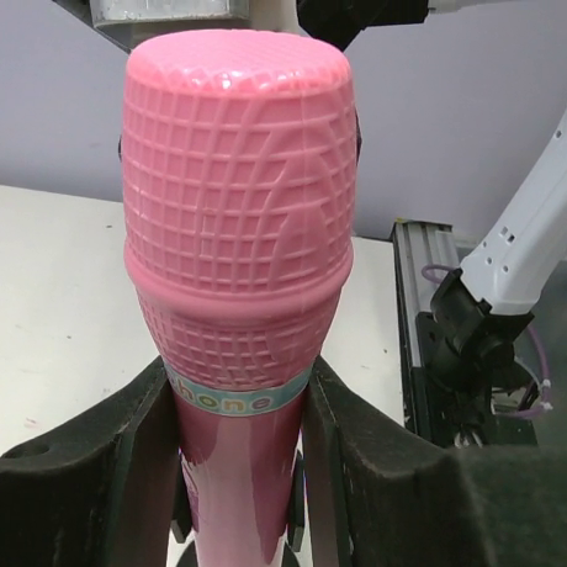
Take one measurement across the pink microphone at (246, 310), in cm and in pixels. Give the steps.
Real size ≈ 3.7 cm
Endpoints: (143, 310), (334, 310)
Size in the image = 334 - 143 = 191 px
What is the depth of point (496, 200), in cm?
73.9
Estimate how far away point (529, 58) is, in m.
0.595
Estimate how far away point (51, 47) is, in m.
0.655
